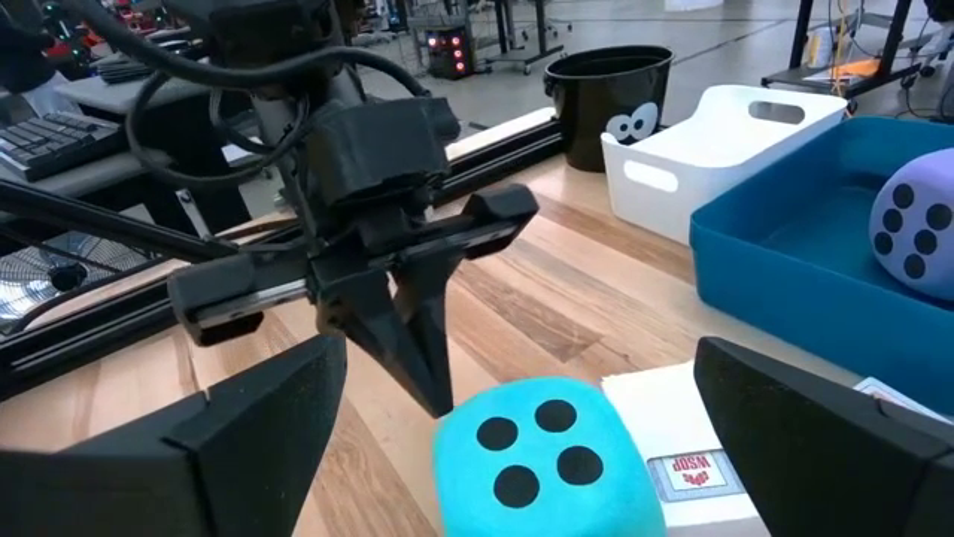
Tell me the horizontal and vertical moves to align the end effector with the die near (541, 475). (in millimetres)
14 right / 79 down
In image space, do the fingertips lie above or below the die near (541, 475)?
Above
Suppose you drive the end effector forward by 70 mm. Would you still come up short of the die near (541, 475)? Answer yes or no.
No
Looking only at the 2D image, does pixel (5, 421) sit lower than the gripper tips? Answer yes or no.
Yes
